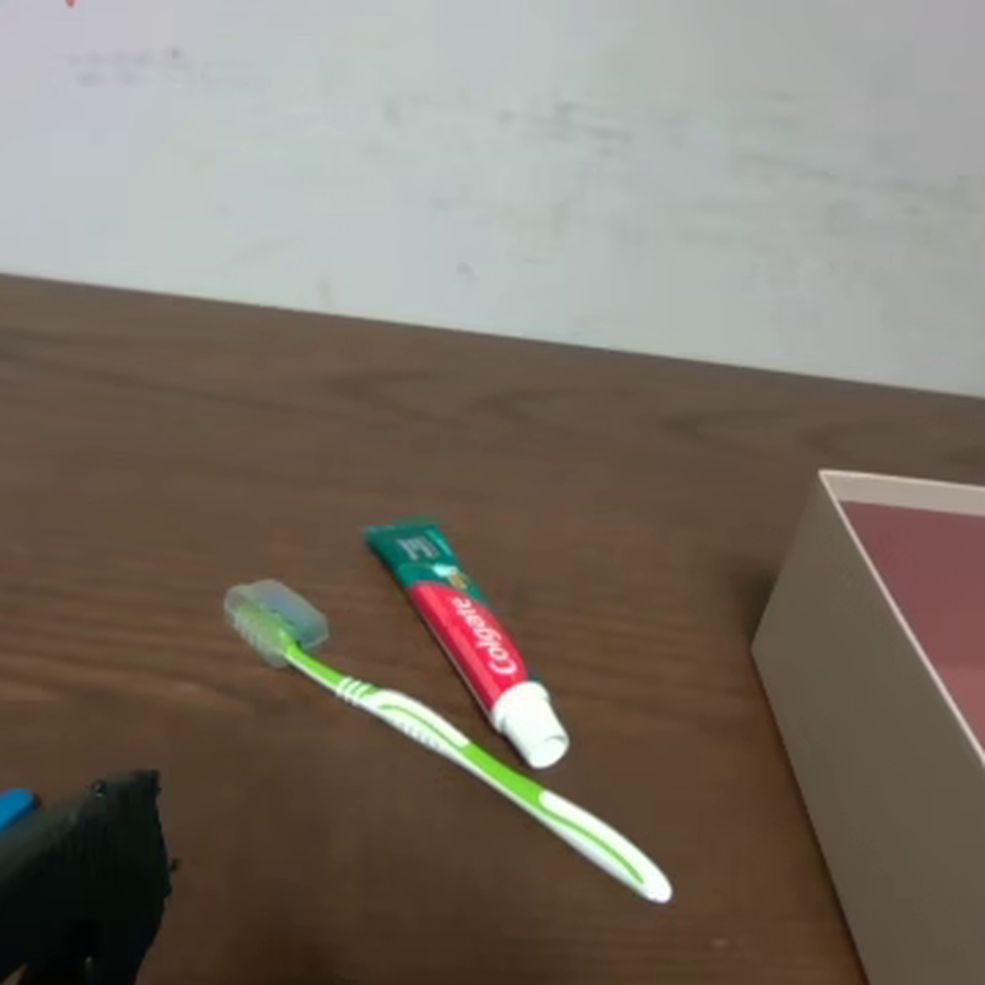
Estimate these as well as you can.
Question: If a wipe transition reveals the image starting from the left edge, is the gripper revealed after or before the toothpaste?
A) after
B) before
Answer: A)

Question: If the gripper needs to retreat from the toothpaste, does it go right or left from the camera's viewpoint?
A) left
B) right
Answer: B)

